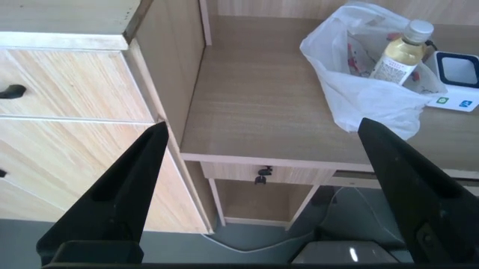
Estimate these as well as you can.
Tell me the actual length of the yellow liquid. In m, please.
Answer: Approximately 0.06 meters.
How wide does the hand have to open to take the white cap? In m, please.
Answer: Approximately 0.04 meters.
